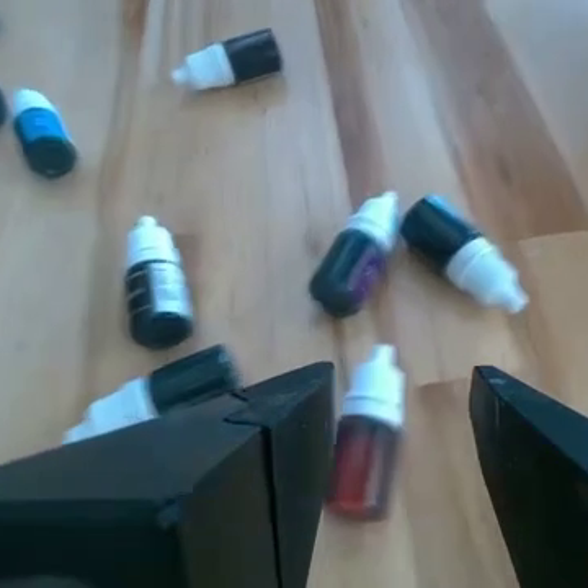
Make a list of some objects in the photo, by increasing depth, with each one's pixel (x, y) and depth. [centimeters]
small dropper bottle: [371, 420], 13.9 cm
small dropper bottle: [201, 376], 15.1 cm
small dropper bottle: [159, 304], 16.1 cm
small dropper bottle: [355, 262], 16.8 cm
small dropper bottle: [430, 229], 17.7 cm
small dropper bottle: [46, 144], 20.3 cm
small dropper bottle: [255, 54], 23.5 cm

